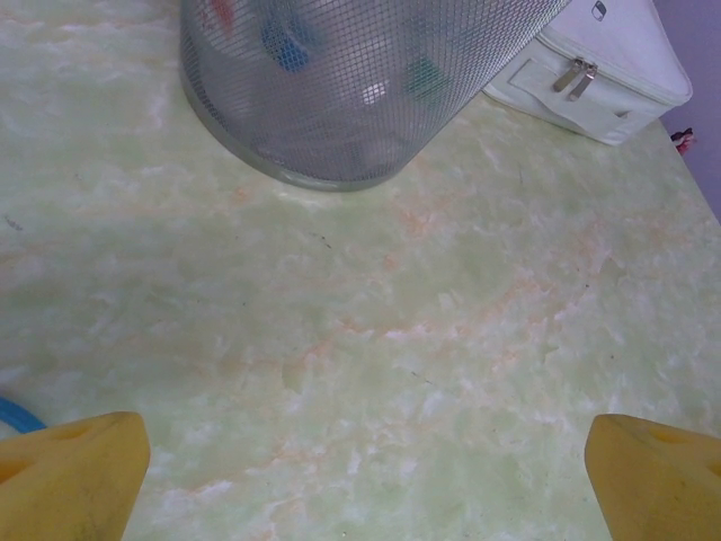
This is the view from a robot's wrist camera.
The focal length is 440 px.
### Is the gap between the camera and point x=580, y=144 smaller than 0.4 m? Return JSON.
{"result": false}

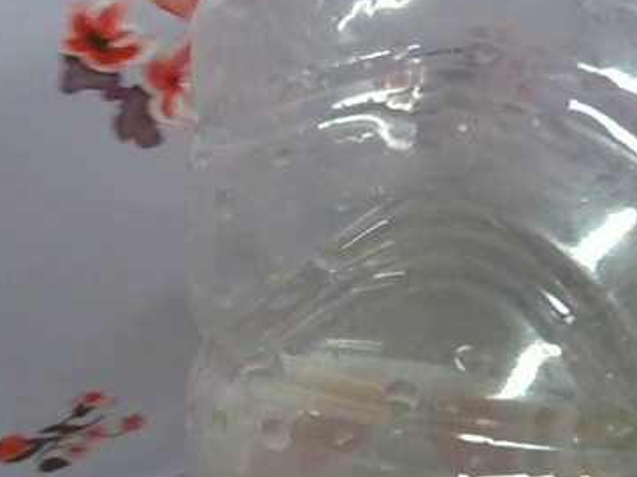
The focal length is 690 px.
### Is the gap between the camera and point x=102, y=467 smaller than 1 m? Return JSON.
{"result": true}

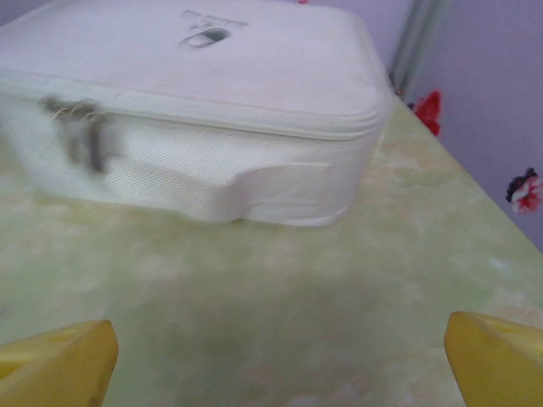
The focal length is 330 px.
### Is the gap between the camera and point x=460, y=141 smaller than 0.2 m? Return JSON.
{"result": false}

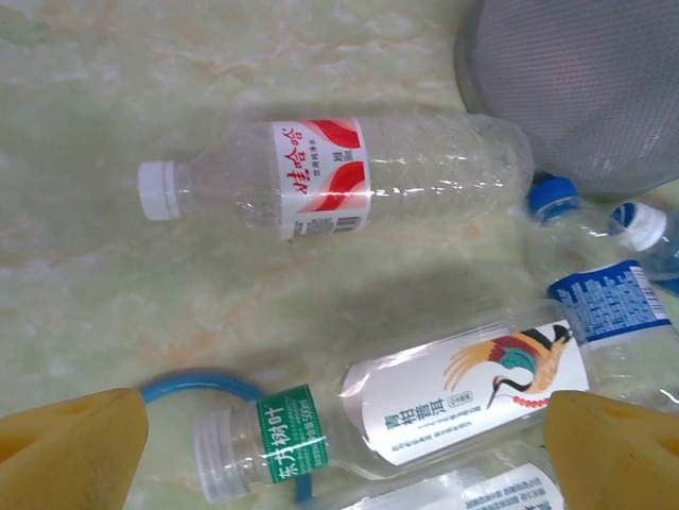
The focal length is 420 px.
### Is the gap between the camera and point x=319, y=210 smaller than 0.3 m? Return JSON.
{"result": true}

